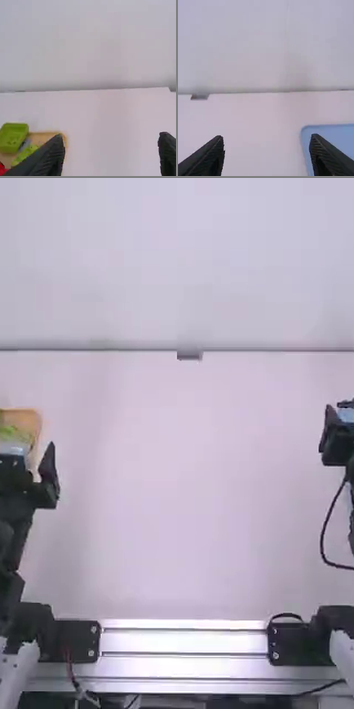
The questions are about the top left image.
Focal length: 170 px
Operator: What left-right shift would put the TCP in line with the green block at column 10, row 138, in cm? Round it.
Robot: left: 24 centimeters
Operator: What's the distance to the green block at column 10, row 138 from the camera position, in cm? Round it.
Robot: about 40 centimeters
